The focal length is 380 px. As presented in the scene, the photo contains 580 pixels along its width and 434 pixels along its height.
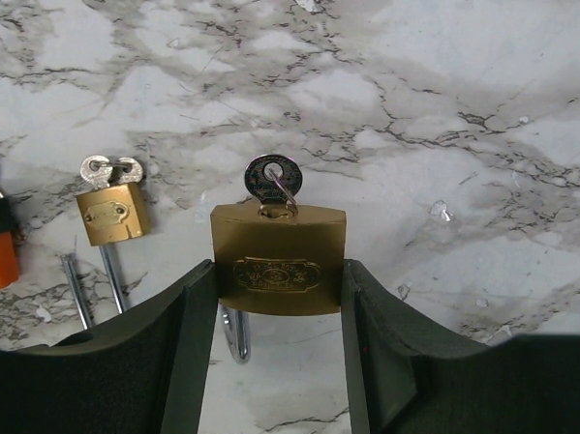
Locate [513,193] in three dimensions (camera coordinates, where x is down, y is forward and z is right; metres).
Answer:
(-0.012, 0.186, 0.112)

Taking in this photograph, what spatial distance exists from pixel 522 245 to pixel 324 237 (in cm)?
12.2

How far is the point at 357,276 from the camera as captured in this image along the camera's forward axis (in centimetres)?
12.0

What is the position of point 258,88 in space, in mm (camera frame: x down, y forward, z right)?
(-62, 185, -15)

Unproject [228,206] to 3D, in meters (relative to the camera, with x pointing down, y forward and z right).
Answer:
(-0.004, 0.142, -0.023)

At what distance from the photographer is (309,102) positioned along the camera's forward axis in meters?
0.18

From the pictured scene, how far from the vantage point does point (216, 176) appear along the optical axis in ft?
0.62

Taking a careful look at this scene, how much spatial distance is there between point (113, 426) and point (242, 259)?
0.07 meters

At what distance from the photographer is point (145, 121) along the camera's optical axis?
0.615 ft

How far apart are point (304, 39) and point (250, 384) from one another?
0.578 ft

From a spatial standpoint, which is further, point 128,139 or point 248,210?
point 128,139

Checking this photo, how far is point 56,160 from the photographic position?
0.19 m

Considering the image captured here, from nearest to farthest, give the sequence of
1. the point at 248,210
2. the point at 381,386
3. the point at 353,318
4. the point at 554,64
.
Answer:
1. the point at 381,386
2. the point at 353,318
3. the point at 248,210
4. the point at 554,64

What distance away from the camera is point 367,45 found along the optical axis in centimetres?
18.2

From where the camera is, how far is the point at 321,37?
0.599 ft

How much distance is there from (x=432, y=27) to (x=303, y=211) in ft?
0.39

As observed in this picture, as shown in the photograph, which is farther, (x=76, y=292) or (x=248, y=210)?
(x=76, y=292)

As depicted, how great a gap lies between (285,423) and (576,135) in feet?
0.69

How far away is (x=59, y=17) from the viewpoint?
0.18 meters

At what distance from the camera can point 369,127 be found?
185mm

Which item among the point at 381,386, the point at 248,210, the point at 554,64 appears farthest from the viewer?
the point at 554,64

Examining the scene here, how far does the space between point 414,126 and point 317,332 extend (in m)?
0.11

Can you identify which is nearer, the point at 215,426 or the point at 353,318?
the point at 353,318
